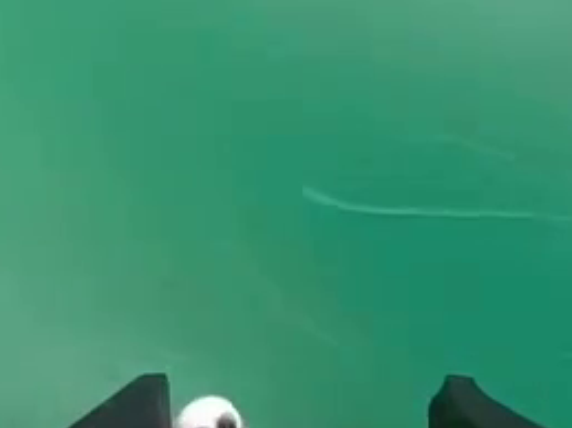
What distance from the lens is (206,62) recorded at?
14.6 centimetres

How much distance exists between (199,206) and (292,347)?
30 millimetres

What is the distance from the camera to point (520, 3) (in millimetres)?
178

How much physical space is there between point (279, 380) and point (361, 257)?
2.8 cm

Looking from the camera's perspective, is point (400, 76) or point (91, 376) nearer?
point (91, 376)

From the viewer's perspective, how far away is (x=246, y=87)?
0.14m

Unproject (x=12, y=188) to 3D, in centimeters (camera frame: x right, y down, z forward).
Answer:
(-4.7, -0.4, 12.2)

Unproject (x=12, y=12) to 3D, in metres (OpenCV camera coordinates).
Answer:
(-0.054, -0.039, 0.141)

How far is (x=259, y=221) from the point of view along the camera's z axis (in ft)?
0.42

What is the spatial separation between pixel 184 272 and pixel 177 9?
0.198 ft

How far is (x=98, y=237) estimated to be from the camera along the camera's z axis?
12.1cm

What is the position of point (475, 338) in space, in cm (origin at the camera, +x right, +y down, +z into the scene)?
(3.3, 2.2, 12.7)

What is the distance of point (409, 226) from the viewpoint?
0.14 m

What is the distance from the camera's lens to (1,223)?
0.386 feet

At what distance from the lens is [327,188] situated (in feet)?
0.45

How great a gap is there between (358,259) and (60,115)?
6.0 cm

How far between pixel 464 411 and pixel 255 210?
0.06 meters

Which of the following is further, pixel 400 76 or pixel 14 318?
pixel 400 76

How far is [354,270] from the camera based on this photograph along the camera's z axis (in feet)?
0.42

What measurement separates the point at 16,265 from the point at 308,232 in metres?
0.05
